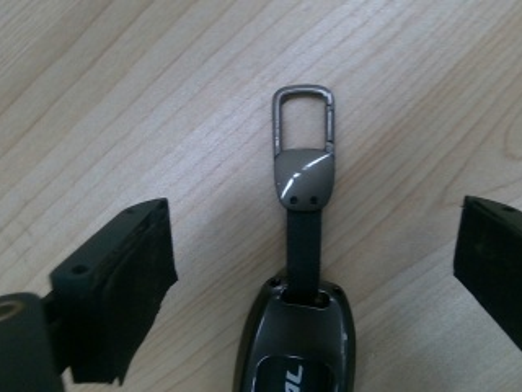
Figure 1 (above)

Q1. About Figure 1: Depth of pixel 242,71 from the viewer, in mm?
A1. 126mm

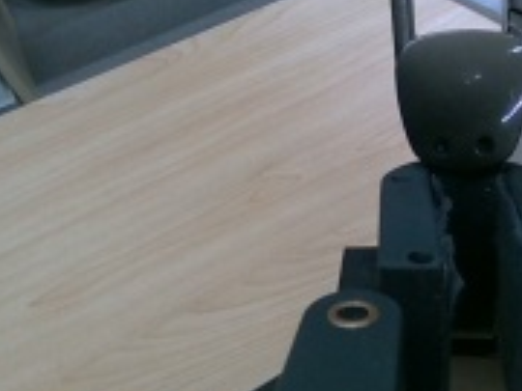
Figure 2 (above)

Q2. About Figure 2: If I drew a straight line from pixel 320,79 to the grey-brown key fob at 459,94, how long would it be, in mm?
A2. 326mm

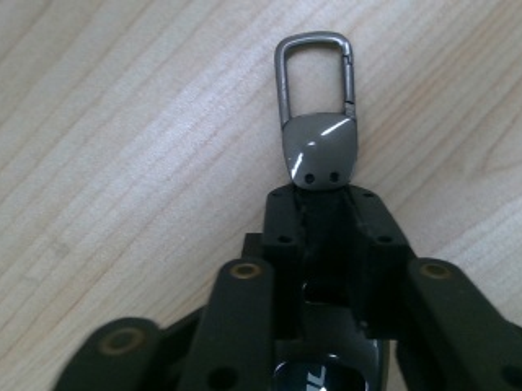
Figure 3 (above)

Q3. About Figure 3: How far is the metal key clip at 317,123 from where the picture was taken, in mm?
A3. 83mm

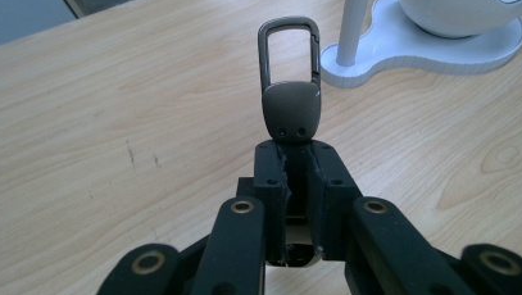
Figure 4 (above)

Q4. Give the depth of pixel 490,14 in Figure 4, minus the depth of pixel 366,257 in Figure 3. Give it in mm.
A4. 180mm

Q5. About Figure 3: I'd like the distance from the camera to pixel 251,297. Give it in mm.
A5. 64mm

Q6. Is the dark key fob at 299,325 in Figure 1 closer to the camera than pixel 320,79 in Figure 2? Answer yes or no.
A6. Yes

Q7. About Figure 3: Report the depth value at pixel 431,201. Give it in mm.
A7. 105mm

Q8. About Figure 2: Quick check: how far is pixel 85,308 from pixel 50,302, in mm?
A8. 22mm

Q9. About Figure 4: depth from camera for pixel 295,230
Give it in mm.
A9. 105mm

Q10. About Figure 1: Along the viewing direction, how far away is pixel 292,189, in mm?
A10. 120mm

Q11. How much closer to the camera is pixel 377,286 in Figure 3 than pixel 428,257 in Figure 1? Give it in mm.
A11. 52mm

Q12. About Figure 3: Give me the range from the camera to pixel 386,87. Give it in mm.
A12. 100mm

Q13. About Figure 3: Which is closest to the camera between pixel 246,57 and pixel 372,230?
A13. Pixel 372,230

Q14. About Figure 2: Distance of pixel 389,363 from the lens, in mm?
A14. 65mm

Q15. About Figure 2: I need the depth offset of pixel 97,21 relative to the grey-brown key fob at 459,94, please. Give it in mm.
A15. 1589mm

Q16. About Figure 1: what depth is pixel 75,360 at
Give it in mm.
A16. 67mm

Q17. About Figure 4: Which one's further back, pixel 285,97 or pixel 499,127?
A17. Pixel 499,127

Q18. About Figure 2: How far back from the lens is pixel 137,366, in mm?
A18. 316mm

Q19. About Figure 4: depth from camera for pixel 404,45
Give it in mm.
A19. 306mm

